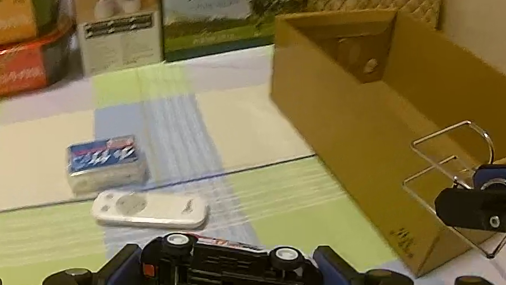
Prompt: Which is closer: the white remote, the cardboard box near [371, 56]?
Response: The nearer one is the white remote.

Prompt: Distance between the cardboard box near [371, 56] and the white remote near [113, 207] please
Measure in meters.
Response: It comes to 0.438 metres.

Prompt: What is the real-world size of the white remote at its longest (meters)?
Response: close to 0.118 metres

